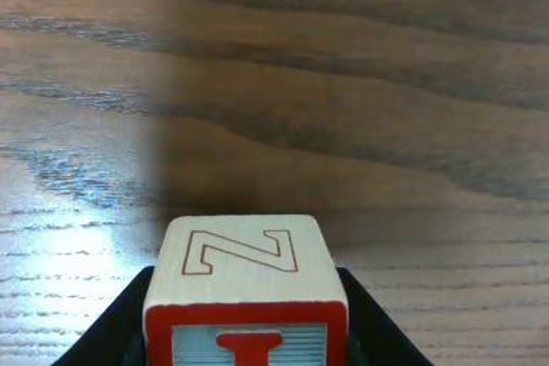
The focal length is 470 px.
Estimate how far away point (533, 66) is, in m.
0.099
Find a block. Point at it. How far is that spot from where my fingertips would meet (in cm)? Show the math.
Where the fingertips would meet: pixel (238, 293), depth ≈ 9.5 cm
Block: pixel (246, 299), depth ≈ 6.5 cm
Forward = object depth - fingertip depth = 6.5 - 9.5 = -3.0 cm
Right of the fingertips ≈ 0.2 cm
Down from the fingertips ≈ -1.0 cm
Straight-line distance = √(forward² + right² + down²) = √((-3.0)² + 0.2² + (-1.0)²) = 3.2 cm
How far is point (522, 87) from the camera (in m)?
0.099
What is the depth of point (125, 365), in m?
0.064
